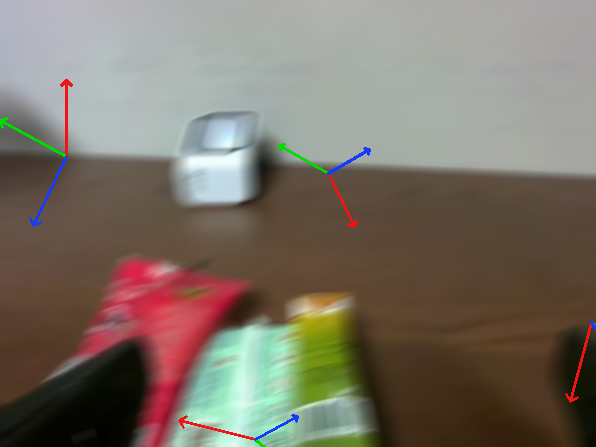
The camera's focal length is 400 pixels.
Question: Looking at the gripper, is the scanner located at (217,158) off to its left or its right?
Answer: left

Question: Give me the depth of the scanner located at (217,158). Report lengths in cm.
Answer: 48.7

